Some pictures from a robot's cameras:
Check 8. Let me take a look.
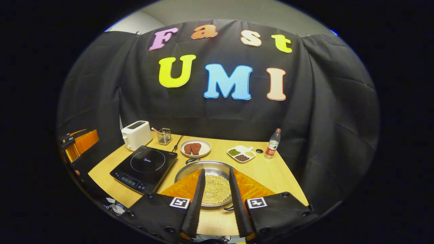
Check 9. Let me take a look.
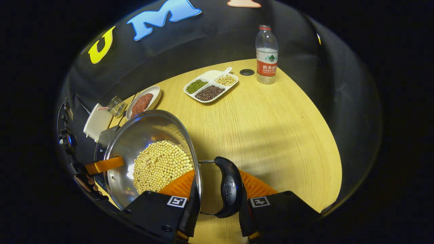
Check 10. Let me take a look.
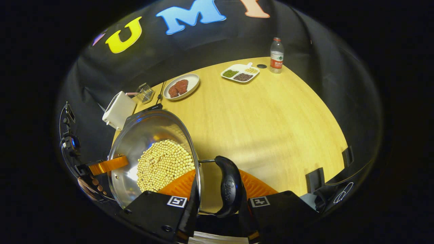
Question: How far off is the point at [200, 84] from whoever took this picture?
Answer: 494 millimeters

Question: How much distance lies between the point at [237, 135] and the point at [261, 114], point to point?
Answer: 109 millimeters

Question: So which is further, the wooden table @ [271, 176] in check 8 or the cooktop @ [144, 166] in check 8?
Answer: The wooden table

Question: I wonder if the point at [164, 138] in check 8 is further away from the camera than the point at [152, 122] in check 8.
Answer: Nope

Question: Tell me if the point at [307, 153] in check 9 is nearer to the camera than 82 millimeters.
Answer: Nope

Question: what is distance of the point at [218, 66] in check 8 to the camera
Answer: 711 millimeters

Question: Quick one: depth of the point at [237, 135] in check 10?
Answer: 302 millimeters

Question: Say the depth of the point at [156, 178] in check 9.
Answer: 167 millimeters

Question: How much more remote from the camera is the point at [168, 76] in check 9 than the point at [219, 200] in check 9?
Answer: 339 millimeters

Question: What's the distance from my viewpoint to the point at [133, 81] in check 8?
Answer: 728 millimeters

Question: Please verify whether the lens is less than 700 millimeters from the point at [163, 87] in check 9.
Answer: Yep

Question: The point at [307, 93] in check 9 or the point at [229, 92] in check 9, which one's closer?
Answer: The point at [229, 92] in check 9

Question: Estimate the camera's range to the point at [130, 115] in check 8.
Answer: 802 millimeters

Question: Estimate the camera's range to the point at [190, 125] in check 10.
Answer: 367 millimeters

